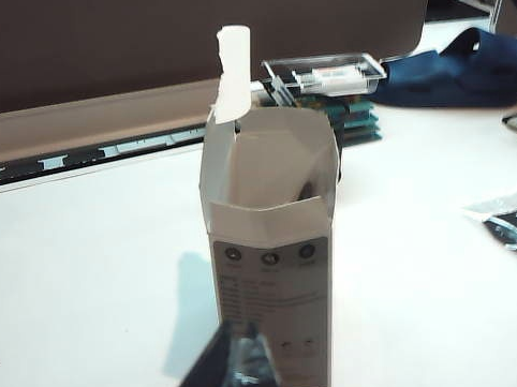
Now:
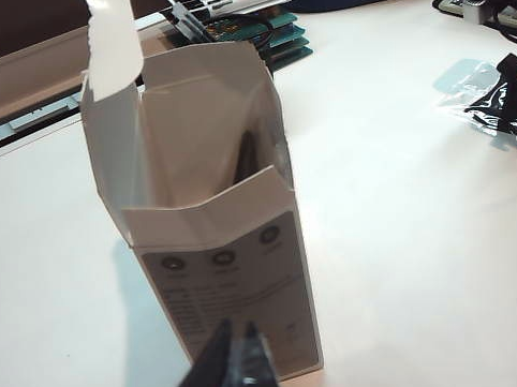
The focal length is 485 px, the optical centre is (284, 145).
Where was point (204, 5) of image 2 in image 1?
[297, 83]
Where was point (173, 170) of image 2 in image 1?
[244, 201]
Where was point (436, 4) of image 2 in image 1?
[505, 121]
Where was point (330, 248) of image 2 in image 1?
[358, 303]
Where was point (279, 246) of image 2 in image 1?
[312, 263]
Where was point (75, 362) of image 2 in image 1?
[130, 338]
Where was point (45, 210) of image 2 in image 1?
[134, 217]
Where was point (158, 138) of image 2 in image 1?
[239, 172]
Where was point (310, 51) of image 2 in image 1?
[379, 138]
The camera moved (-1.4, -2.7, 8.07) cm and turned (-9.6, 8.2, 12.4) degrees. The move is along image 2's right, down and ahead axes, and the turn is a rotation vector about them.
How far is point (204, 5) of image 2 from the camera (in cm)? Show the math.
In image 1: (297, 83)
Lens distortion: small
Without the rotation = (297, 83) rotated by (9.6, -8.2, -12.4) degrees = (204, 4)
Parallax in y = 4 - 5 = -1 px, too small to triangulate
Depth by eye ≈ 62.3 cm
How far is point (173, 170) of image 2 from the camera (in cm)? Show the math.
In image 1: (244, 201)
Lens distortion: small
Without the rotation = (244, 201) rotated by (9.6, -8.2, -12.4) degrees = (178, 135)
Parallax in y = 135 - 170 = -35 px
Pixels from centre = 135 - 145 = -10 px
Depth = (focal length × move down - pixels from centre × move ahead) / parallax = (485 × (-2.7) - (-10) × 8.07) / (-35) = (-1309.5 - (-80.7)) / (-35) = -1228.8 / (-35) = 35.1 cm
